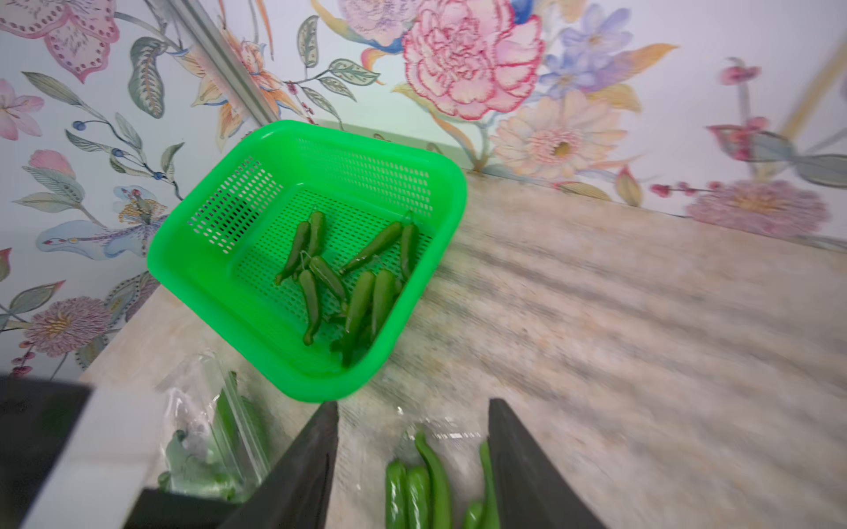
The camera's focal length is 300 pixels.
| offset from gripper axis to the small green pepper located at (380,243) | left 4.6 centimeters; down 7.7 centimeters |
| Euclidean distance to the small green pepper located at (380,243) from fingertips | 30.8 centimeters |
